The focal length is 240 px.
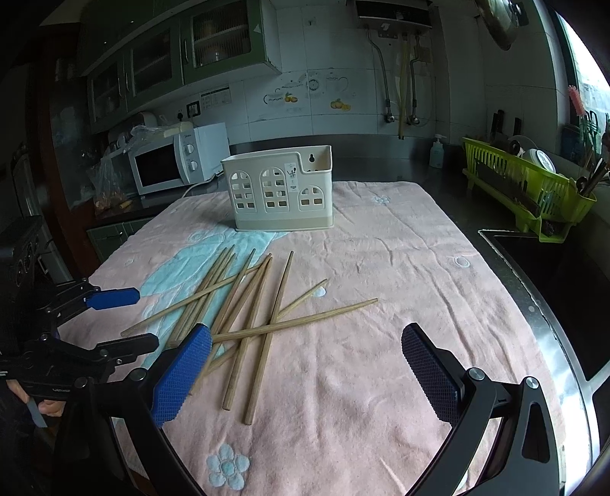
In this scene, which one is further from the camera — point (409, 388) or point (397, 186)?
point (397, 186)

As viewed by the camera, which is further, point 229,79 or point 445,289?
point 229,79

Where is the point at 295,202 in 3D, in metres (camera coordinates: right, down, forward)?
(-0.014, -0.100, 0.403)

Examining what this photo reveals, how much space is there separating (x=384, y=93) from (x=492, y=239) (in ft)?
3.067

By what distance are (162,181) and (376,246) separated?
3.309ft

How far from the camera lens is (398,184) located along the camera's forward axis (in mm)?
616

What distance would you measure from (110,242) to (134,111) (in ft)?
2.263

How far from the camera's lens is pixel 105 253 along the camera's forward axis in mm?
960

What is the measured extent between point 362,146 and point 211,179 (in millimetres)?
748

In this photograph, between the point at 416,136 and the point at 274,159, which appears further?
the point at 416,136

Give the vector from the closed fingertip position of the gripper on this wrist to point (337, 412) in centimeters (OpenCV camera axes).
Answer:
(2.7, 9.1, 3.7)

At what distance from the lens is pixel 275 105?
3.274ft

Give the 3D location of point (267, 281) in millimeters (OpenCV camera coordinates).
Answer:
(-50, 30, 320)

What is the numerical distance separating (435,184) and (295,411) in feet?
2.626

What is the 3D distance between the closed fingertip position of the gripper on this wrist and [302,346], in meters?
0.112

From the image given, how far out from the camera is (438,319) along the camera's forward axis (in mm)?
230

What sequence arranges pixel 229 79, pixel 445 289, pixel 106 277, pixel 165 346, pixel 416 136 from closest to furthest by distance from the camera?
pixel 165 346, pixel 445 289, pixel 106 277, pixel 229 79, pixel 416 136

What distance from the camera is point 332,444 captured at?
0.142 m

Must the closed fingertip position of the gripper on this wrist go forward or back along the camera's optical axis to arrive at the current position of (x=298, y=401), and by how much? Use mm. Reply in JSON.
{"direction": "forward", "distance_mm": 49}

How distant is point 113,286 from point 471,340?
56.1cm

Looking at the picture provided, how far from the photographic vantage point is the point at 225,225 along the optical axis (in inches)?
19.08

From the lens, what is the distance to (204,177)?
882mm

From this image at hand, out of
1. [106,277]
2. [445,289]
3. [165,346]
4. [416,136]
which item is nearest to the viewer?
[165,346]

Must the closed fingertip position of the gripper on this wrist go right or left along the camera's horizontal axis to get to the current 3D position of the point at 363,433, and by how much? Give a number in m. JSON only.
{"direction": "right", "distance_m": 0.046}

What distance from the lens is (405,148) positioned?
3.398 ft

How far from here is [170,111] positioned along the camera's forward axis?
3.302ft

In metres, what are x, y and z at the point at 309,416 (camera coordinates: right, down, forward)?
(0.005, 0.131, 0.166)
